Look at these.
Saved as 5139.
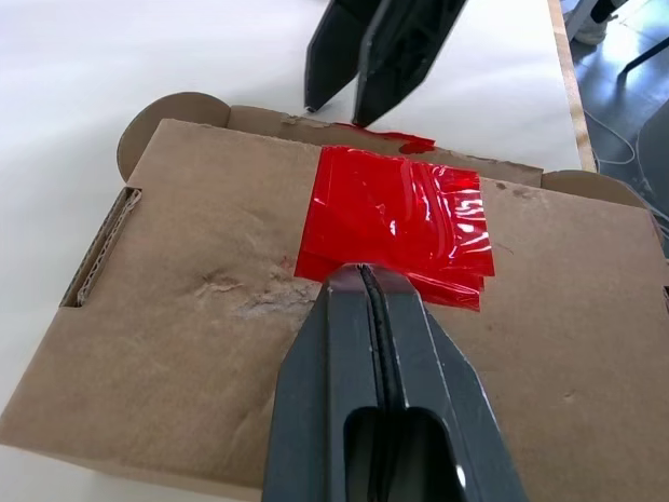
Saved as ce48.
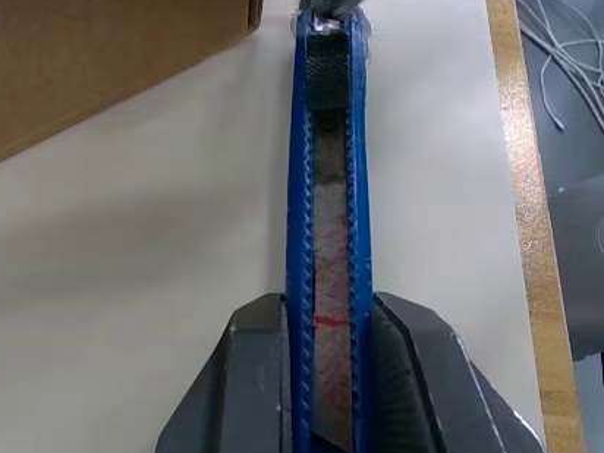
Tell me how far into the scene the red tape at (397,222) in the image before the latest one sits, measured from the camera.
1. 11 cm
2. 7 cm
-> 1
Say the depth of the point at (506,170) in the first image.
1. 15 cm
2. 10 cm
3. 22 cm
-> 1
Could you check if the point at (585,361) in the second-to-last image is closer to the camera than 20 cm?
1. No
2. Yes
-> 2
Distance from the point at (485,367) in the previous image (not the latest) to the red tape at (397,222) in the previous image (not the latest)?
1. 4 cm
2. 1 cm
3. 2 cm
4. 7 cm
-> 1
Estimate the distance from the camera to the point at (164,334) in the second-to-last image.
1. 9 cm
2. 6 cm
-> 1
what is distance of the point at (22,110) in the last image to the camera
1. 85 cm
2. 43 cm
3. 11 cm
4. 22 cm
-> 3
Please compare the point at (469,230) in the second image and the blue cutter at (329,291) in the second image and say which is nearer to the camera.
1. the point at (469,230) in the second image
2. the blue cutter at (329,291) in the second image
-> 2
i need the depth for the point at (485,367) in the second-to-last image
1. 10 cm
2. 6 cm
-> 1
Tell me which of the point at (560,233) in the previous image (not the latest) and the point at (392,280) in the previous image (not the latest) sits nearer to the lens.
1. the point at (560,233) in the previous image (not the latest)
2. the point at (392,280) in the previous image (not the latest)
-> 2
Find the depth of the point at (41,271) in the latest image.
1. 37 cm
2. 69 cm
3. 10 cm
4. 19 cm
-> 3
